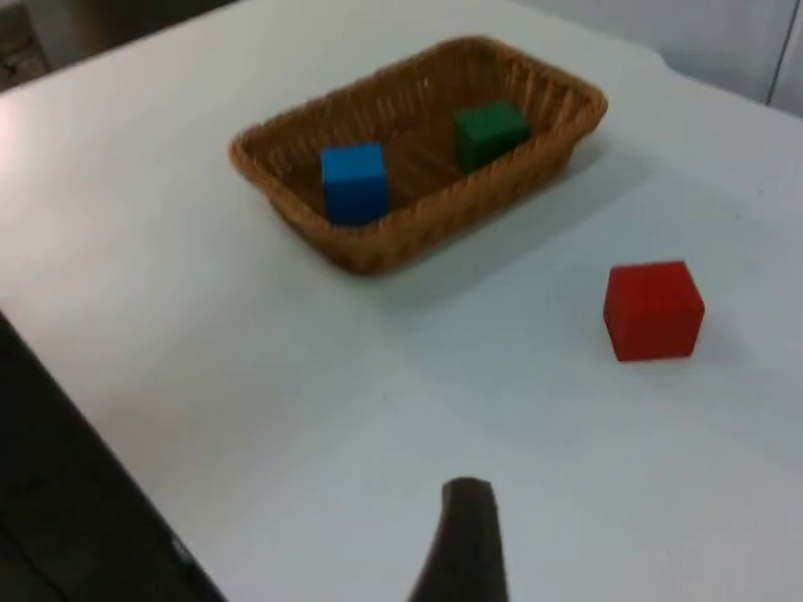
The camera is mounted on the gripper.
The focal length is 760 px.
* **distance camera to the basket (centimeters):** 73.1
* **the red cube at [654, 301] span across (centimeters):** 6.9
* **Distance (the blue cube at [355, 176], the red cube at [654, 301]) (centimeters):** 24.8
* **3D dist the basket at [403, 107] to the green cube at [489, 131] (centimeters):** 12.8
